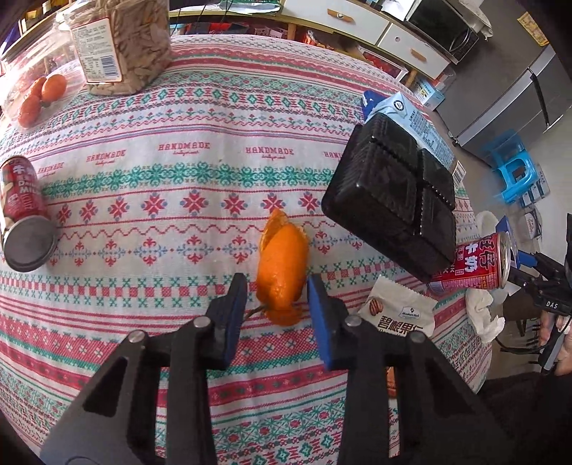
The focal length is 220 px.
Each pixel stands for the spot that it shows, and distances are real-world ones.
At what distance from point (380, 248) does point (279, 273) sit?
0.072 metres

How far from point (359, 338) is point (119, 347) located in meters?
0.086

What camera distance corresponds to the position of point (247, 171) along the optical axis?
161 mm

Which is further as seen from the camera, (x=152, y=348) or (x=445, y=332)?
(x=445, y=332)

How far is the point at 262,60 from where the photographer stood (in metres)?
0.217

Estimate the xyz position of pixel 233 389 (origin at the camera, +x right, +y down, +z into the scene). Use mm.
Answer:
(-26, 100, 105)

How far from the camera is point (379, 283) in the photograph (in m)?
0.133

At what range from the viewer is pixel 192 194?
13.8 cm

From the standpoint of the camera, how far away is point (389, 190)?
0.383ft

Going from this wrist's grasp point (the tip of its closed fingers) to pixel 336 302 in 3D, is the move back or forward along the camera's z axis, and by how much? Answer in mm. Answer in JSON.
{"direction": "back", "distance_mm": 40}

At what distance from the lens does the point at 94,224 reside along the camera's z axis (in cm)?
11.3

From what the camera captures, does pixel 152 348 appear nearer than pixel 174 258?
Yes

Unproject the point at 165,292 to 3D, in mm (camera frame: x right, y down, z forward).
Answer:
(-66, 40, 114)

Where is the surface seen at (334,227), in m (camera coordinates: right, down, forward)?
(0.044, 0.002, 0.162)

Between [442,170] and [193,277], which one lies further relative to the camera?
[442,170]

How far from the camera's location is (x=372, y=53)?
0.779 meters

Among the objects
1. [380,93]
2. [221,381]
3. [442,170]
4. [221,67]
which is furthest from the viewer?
[380,93]

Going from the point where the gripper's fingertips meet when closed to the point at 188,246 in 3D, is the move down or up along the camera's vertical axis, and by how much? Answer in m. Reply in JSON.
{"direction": "up", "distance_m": 0.021}

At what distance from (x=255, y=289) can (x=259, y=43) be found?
315 mm

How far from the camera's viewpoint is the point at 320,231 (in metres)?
0.158

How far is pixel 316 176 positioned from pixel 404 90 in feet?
1.093

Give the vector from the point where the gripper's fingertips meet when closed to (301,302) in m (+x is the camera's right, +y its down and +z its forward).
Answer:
(0.017, 0.016, 0.006)

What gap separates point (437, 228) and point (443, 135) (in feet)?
4.359

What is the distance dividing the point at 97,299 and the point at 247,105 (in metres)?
0.200

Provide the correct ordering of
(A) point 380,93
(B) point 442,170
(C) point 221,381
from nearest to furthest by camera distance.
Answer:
(C) point 221,381 → (B) point 442,170 → (A) point 380,93

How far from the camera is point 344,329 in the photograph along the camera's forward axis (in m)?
0.073

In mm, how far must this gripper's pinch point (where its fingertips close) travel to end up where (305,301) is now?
26
